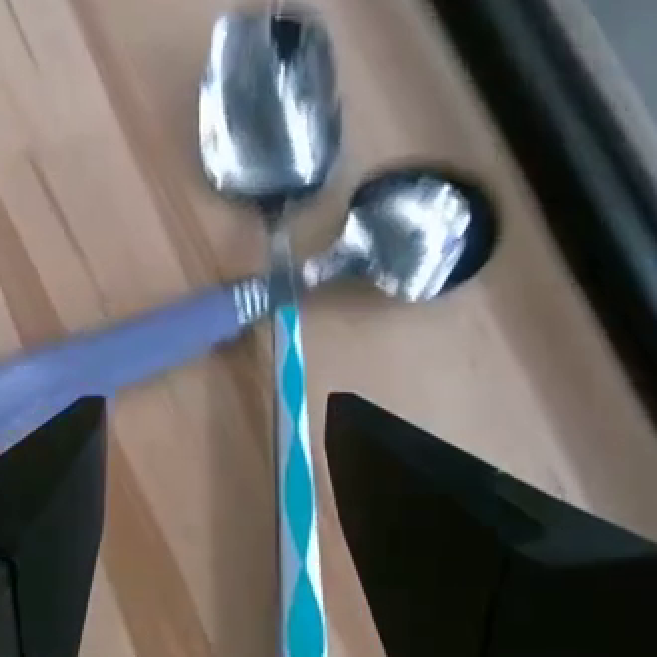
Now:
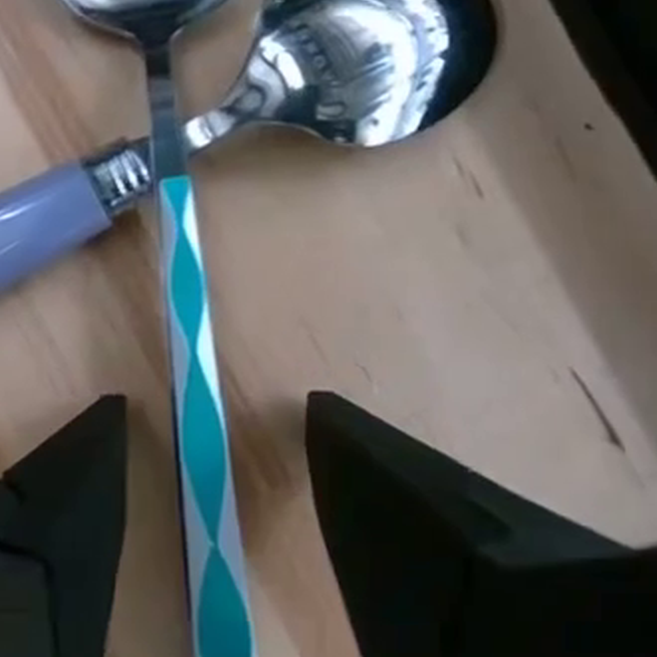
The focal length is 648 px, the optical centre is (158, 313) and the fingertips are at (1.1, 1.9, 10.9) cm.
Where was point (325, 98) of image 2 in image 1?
[387, 260]
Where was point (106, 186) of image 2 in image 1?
[239, 306]
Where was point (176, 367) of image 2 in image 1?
[281, 443]
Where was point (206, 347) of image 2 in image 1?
[305, 432]
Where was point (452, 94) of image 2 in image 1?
[467, 267]
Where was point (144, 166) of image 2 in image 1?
[265, 295]
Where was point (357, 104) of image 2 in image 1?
[406, 266]
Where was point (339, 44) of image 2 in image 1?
[397, 226]
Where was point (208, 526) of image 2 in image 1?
[298, 550]
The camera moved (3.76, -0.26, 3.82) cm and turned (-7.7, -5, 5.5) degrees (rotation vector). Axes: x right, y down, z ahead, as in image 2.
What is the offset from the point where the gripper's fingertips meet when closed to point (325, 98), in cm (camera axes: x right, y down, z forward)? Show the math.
Same point in image 1: (387, 260)
Lens distortion: small
With the camera's turn undone = (387, 260) rotated by (7.7, 5, -5.5) degrees = (448, 141)
Shift in x = 448 - 325 = 123 px
Pixels from centre = 448 - 158 = 290 px
Depth = (focal length × move right - pixels from centre × move ahead) / shift = (648 × 3.76 - 290 × 3.82) / 123 = (2436.48 - 1107.8) / 123 = 1328.68 / 123 = 10.8 cm
Right of the camera = (x - centre x) × depth / focal length = (325 - 158) × 10.8 / 648 = 2.8 cm
Down from the camera = (y - centre y) × depth / focal length = (98 - 313) × 10.8 / 648 = -3.6 cm
From the fingertips = (right, down, depth) - fingertips = (2.8, -3.6, 10.8) - (1.1, 1.9, 10.9) = (1.7, -5.5, -0.1) cm
If I closed now, would that point be between the fingertips? no
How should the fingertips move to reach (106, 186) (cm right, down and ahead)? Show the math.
Same point in image 1: (239, 306)
Lens distortion: small
With the camera's turn undone = (239, 306) rotated by (7.7, 5, -5.5) degrees = (293, 207)
Shift in x = 293 - 106 = 187 px
Pixels from centre = 293 - 158 = 135 px
Depth = (focal length × move right - pixels from centre × move ahead) / shift = (648 × 3.76 - 135 × 3.82) / 187 = (2436.48 - 515.7) / 187 = 1920.78 / 187 = 10.3 cm
Right of the camera = (x - centre x) × depth / focal length = (106 - 158) × 10.3 / 648 = -0.8 cm
Down from the camera = (y - centre y) × depth / focal length = (186 - 313) × 10.3 / 648 = -2.0 cm
From the fingertips = (right, down, depth) - fingertips = (-0.8, -2.0, 10.3) - (1.1, 1.9, 10.9) = (-1.9, -3.9, -0.6) cm
If I closed now, would that point be between the fingertips? no
